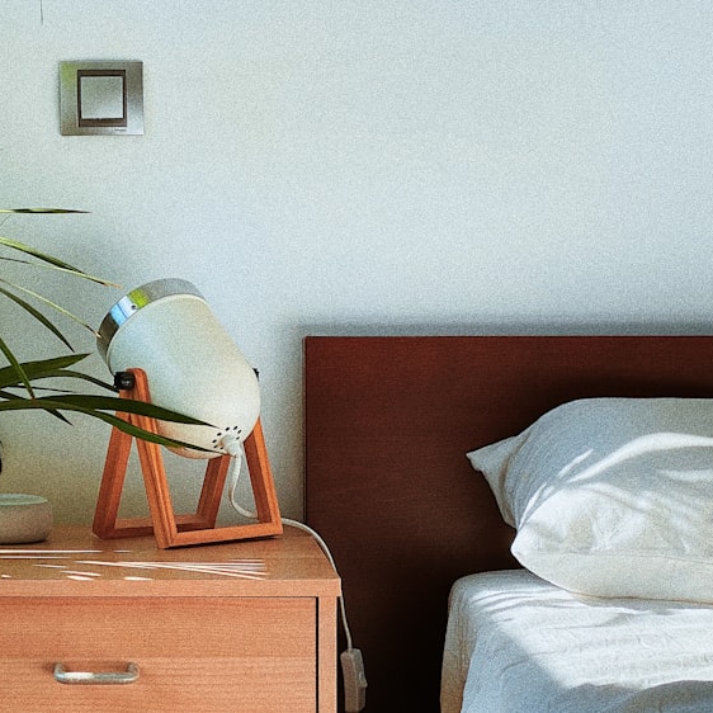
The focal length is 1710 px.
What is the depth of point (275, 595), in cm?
149.0
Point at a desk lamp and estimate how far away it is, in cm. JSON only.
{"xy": [198, 388], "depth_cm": 157.7}
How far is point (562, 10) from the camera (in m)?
1.814
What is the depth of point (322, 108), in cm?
181.4
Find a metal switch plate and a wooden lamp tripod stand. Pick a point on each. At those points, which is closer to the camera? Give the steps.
Metal switch plate: at (102, 98), depth ~ 180.3 cm
Wooden lamp tripod stand: at (160, 486), depth ~ 159.6 cm
Compare the depths: 159.6 < 180.3
Closer to the camera: wooden lamp tripod stand
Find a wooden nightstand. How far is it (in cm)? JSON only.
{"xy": [97, 624], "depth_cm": 149.1}
